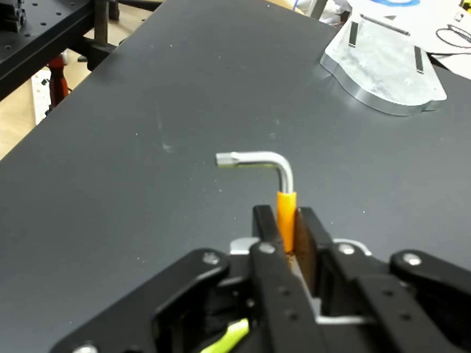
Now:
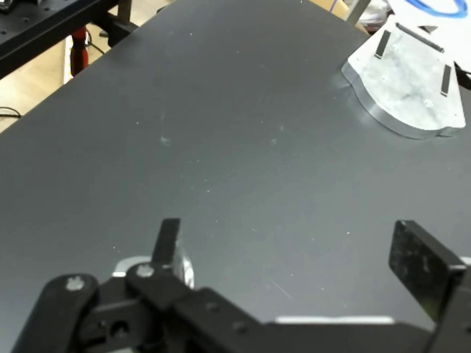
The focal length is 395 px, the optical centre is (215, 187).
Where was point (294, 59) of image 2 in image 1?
[274, 57]
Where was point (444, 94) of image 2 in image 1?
[420, 72]
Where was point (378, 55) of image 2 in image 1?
[352, 44]
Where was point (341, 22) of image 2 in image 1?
[308, 19]
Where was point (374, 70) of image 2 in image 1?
[352, 58]
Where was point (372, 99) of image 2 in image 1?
[356, 84]
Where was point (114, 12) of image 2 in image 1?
[90, 36]
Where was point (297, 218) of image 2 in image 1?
[312, 204]
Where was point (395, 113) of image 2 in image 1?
[381, 94]
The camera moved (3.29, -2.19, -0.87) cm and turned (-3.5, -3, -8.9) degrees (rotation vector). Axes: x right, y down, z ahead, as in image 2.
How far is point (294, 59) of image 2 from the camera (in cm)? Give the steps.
Match in image 1: (274, 57)
Lens distortion: small
Without the rotation = (274, 57) rotated by (3.5, 3, 8.9) degrees = (319, 41)
Parallax in x = 319 - 294 = 25 px
Pixels from centre = 319 - 215 = 104 px
Depth = (focal length * move right - pixels from centre * move ahead) / parallax = (395 * 3.29 - 104 * (-0.87)) / 25 = (1299.55 - (-90.48)) / 25 = 1390.03 / 25 = 55.6 cm
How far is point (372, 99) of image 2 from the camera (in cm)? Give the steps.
Match in image 1: (356, 84)
Lens distortion: small
Without the rotation = (356, 84) rotated by (3.5, 3, 8.9) degrees = (399, 81)
Parallax in x = 399 - 372 = 27 px
Pixels from centre = 399 - 215 = 184 px
Depth = (focal length * move right - pixels from centre * move ahead) / parallax = (395 * 3.29 - 184 * (-0.87)) / 27 = (1299.55 - (-160.08)) / 27 = 1459.63 / 27 = 54.1 cm
